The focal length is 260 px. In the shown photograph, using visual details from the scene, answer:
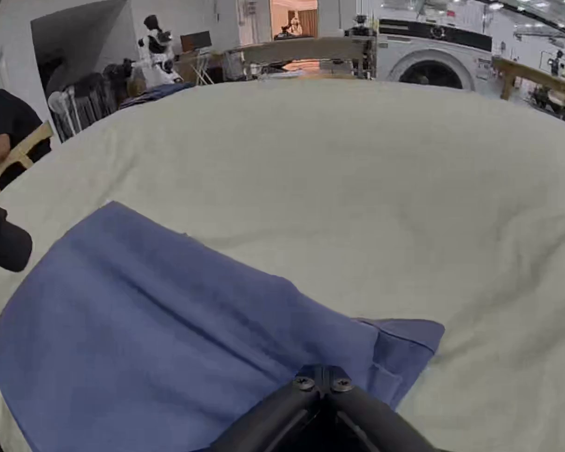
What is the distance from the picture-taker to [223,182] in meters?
0.262

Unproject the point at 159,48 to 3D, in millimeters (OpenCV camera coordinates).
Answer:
(-1773, -2449, 2919)

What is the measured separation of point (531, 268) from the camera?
0.127 m

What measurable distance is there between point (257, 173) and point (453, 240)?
19.2cm

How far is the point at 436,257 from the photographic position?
150 mm

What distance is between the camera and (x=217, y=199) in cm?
23.6

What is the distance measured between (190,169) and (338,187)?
179 mm

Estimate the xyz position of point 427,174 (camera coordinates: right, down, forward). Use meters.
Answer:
(0.142, -0.054, 0.234)

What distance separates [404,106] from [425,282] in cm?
46.1

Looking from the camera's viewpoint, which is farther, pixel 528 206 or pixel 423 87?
pixel 423 87

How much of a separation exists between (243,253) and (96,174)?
1.163 feet

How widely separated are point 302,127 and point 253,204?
20.1 centimetres

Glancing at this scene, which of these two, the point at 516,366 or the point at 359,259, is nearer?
the point at 516,366

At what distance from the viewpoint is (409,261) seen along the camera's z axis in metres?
0.151

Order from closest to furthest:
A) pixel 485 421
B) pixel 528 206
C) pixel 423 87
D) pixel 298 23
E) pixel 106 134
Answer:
pixel 485 421
pixel 528 206
pixel 106 134
pixel 423 87
pixel 298 23

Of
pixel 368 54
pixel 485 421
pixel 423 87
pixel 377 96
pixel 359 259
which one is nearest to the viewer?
pixel 485 421

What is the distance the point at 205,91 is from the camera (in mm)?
872

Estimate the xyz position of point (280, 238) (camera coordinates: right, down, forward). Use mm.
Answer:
(-1, 9, 184)

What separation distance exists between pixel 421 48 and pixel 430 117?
958mm

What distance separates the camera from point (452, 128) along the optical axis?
1.149ft

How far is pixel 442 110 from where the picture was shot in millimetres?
439

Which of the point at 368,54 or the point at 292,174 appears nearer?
the point at 292,174

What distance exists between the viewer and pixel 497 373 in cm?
8.9
